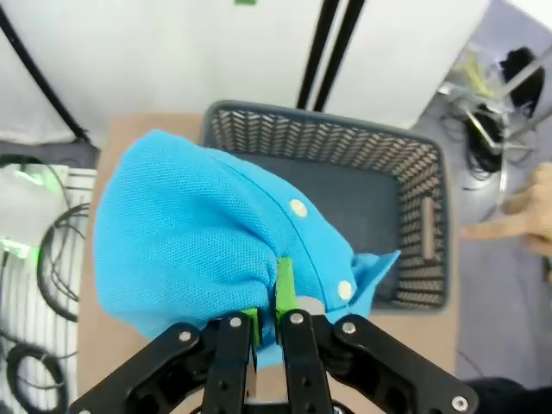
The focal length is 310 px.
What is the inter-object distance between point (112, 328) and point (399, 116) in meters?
1.26

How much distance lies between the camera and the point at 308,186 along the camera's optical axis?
467 millimetres

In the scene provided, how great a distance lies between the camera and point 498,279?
53.41 inches

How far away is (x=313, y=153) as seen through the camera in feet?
1.46

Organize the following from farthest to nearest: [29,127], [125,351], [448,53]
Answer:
[29,127] → [448,53] → [125,351]

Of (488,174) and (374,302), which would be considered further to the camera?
(488,174)

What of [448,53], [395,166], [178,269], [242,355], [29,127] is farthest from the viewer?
[29,127]

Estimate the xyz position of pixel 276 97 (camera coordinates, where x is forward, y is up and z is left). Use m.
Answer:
(0.821, 0.313, 0.009)

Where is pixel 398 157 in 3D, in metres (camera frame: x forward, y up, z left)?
(0.422, 0.078, -0.169)

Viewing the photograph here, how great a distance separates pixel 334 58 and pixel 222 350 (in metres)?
0.50

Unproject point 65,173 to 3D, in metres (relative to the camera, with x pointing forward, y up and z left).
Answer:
(0.587, 0.086, 0.482)

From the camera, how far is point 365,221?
45.9 cm

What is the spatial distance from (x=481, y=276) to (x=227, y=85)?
146.7 centimetres

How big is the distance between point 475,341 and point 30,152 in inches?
99.34

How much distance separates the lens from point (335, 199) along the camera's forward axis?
1.526 feet

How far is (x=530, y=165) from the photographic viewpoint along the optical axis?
5.373 feet

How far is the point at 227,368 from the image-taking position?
0.08 m

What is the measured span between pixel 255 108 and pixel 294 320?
0.32m

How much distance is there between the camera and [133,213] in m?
0.12

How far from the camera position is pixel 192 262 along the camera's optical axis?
12.0 cm

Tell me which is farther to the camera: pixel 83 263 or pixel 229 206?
pixel 83 263

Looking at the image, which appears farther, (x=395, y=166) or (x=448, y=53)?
(x=448, y=53)

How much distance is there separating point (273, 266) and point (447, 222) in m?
0.30
